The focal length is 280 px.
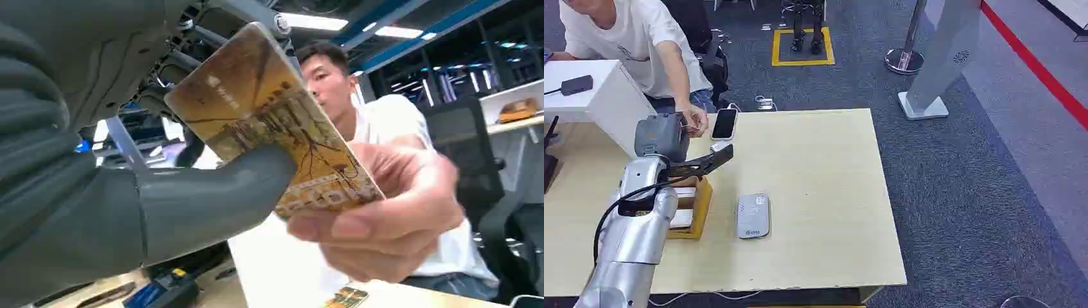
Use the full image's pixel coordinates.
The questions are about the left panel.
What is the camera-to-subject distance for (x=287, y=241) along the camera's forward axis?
402 millimetres

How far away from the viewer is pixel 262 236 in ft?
1.268

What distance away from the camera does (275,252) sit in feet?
1.286

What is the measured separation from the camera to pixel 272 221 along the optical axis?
398mm

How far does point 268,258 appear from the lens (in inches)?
15.19

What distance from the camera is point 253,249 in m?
0.378
